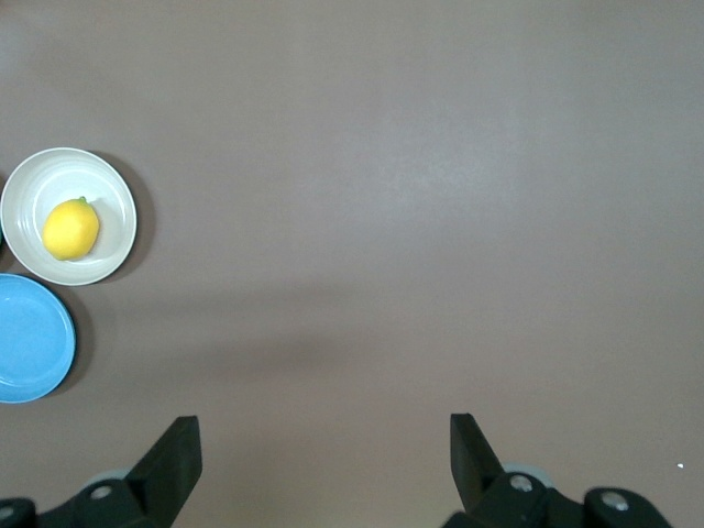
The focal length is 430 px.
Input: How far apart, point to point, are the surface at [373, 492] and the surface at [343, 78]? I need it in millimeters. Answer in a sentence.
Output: That's roughly 623 millimeters.
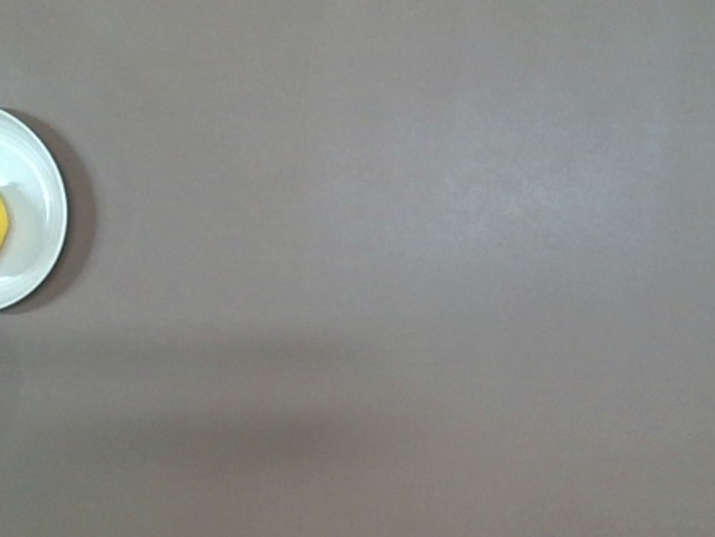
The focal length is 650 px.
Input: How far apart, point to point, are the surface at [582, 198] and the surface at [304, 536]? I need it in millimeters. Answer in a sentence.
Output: That's roughly 422 millimeters.
